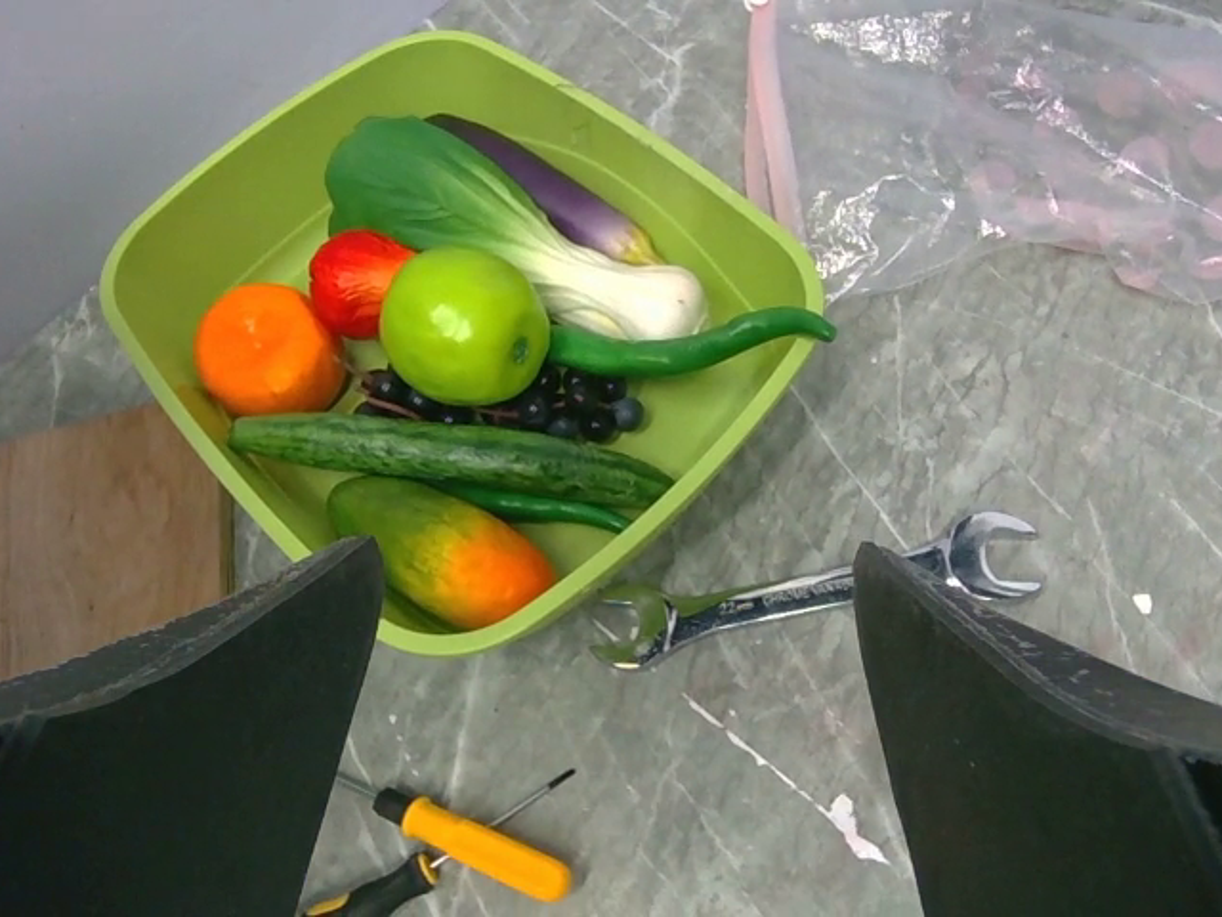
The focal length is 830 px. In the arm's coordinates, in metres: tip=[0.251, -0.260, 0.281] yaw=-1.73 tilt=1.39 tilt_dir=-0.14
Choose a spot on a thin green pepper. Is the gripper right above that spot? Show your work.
Thin green pepper: at (587, 352)
Going straight down, the gripper lands at: (698, 777)
Offset right in the image ≈ -0.050 m
Offset up in the image ≈ 0.199 m
Image right, in the arm's axes = (cos(yaw), sin(yaw)) = (cos(-1.73), sin(-1.73)) = (-0.159, -0.987)
Image up, in the arm's axes = (-sin(yaw), cos(yaw)) = (0.987, -0.159)
Move = offset right × image right + offset up × image up = -0.050 × (-0.159, -0.987) + 0.199 × (0.987, -0.159) = (0.204, 0.018) m
Target = tip + move = (0.251, -0.260) + (0.204, 0.018) = (0.455, -0.242) m
Distance to move = √(0.204² + 0.018²) = 0.205 m
Lined up (within 0.02 m)? 0.205 ≥ 0.02, so no
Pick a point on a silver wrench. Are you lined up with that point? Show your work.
Silver wrench: at (676, 619)
Going straight down, the gripper lands at: (698, 777)
Offset right in the image ≈ -0.009 m
Offset up in the image ≈ 0.074 m
Image right, in the arm's axes = (cos(yaw), sin(yaw)) = (cos(-1.73), sin(-1.73)) = (-0.159, -0.987)
Image up, in the arm's axes = (-sin(yaw), cos(yaw)) = (0.987, -0.159)
Move = offset right × image right + offset up × image up = -0.009 × (-0.159, -0.987) + 0.074 × (0.987, -0.159) = (0.074, -0.003) m
Target = tip + move = (0.251, -0.260) + (0.074, -0.003) = (0.325, -0.263) m
Distance to move = √(0.074² + (-0.003)²) = 0.074 m
Lined up (within 0.02 m)? 0.074 ≥ 0.02, so no
